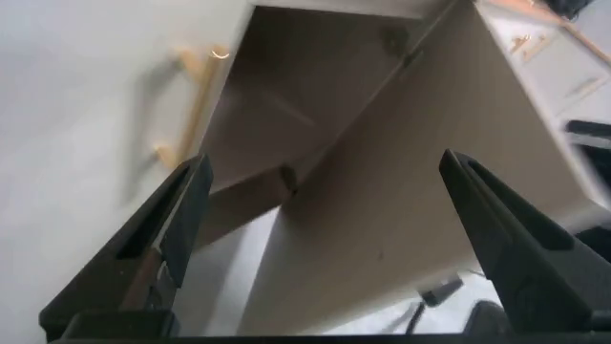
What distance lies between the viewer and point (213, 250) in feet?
2.65

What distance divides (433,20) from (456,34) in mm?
58

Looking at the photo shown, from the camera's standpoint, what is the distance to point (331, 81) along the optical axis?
0.60 metres

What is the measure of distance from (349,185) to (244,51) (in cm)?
39.4

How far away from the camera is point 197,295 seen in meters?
0.73

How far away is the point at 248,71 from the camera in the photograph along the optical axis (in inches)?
25.84

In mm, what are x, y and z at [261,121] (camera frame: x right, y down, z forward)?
(-84, -101, 588)

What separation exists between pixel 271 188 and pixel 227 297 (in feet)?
0.94

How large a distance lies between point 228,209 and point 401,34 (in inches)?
20.32

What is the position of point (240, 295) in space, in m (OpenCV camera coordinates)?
(-0.164, 0.301, 0.778)

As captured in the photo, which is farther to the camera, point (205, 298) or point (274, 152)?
point (205, 298)

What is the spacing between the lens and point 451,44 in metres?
0.43

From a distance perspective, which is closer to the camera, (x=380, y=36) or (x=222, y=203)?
(x=380, y=36)

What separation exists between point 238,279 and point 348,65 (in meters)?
0.58

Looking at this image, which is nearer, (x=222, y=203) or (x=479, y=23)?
(x=479, y=23)

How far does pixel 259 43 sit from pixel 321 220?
40.6 cm

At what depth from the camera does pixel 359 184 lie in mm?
512

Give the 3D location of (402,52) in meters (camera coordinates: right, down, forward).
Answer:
(0.156, -0.199, 0.503)

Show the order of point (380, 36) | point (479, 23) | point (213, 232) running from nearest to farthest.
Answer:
point (479, 23)
point (380, 36)
point (213, 232)

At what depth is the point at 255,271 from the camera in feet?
2.73

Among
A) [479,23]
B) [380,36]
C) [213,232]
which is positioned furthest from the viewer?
[213,232]

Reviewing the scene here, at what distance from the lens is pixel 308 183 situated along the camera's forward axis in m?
0.73

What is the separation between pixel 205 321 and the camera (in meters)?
0.71
